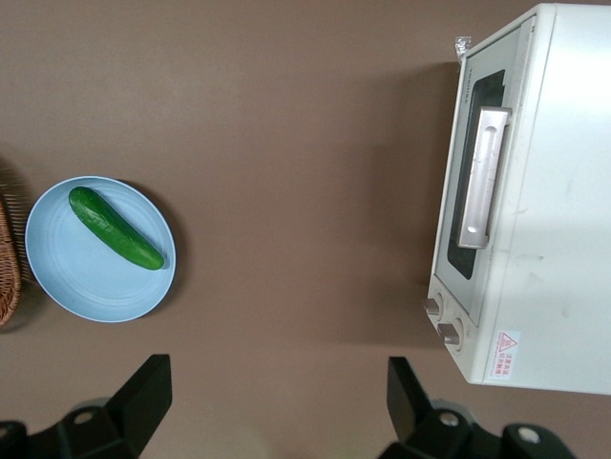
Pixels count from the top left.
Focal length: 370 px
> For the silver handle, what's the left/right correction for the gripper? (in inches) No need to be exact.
7 to the right
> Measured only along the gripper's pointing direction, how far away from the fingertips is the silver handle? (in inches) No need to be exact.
8
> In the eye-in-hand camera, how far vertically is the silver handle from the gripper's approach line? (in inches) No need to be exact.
3 up
